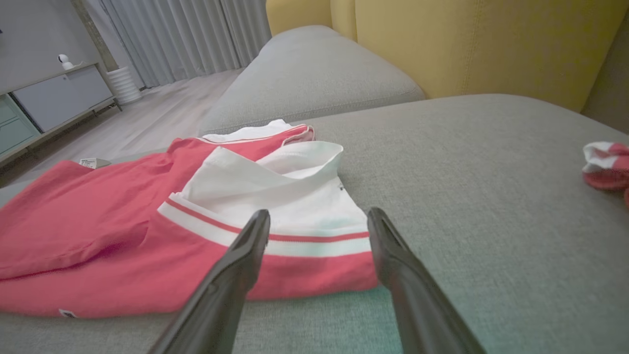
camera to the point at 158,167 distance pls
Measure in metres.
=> 0.285 metres
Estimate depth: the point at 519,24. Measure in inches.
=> 15.5 inches
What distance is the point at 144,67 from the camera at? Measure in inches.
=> 127.9 inches
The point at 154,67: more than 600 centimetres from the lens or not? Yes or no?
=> no
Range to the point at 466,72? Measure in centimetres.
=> 46.1 centimetres
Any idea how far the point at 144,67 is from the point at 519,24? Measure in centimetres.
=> 419.5 centimetres
